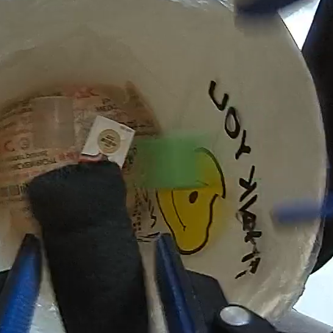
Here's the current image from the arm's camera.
(1) How far into the scene is the surface at 307,132, counting from the camera, in metres?
Solution: 0.216 m
(2) How far is the white trash bin at 292,90 located from the surface at 13,189, in metres?
Solution: 0.317 m
(3) How far away does the white trash bin at 292,90 sit from the point where this was shot, in metres?
Solution: 0.220 m
(4) Is the black foam tube at 91,255 at less than 0.2 m from the camera? Reply YES or NO.
Solution: YES
(5) How far does the surface at 13,189 lie from the point of view of this shot, in metres?
Solution: 0.399 m
(6) Need the closer of the surface at 109,274 and the surface at 58,38 to the camera.
Solution: The surface at 109,274
(7) Find the depth of the surface at 169,261. In metres, please.
Solution: 0.105 m
